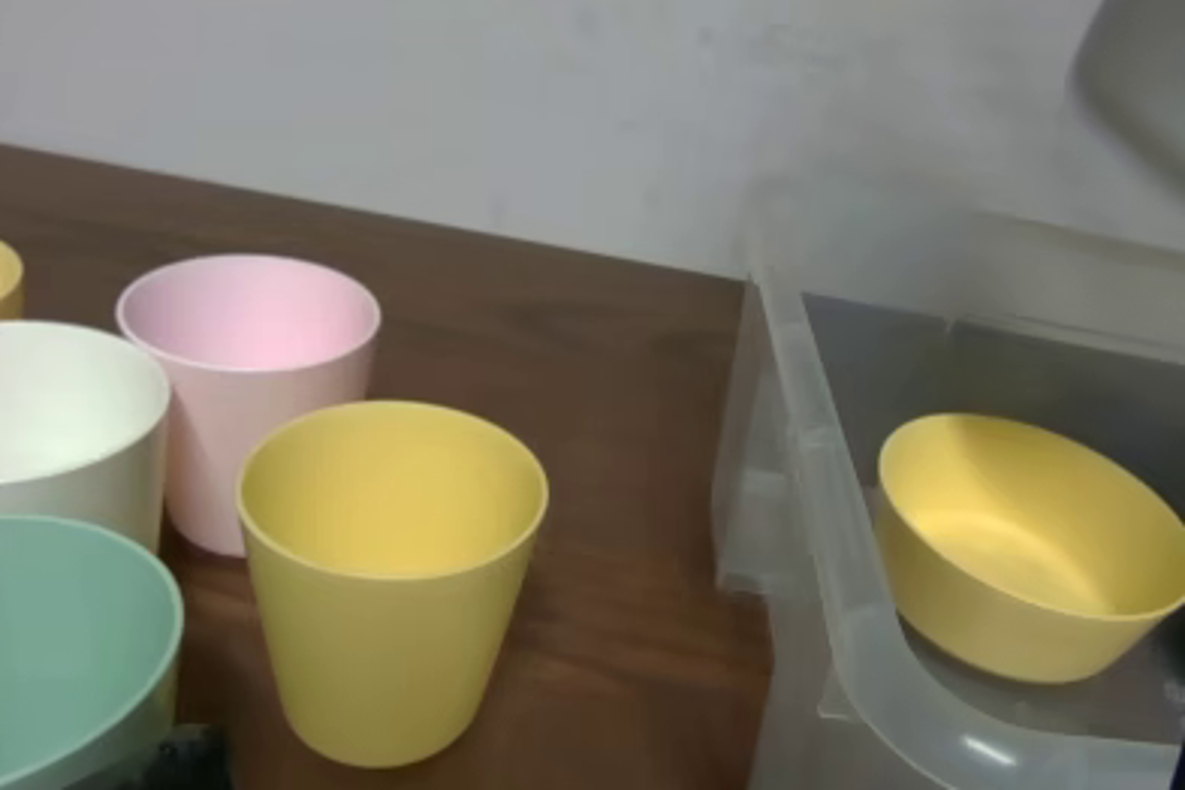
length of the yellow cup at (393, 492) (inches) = 4
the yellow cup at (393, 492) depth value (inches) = 11
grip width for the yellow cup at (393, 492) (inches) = 3
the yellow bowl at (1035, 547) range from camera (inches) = 16
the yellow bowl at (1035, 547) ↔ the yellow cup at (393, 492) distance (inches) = 10
